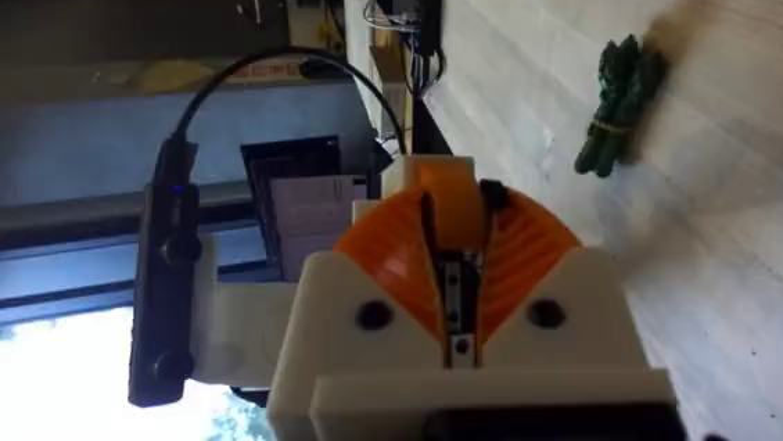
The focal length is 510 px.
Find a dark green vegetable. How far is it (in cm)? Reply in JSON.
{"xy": [618, 106], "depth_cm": 31.8}
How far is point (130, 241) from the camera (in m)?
2.873
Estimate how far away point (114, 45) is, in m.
2.947
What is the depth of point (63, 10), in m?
3.051
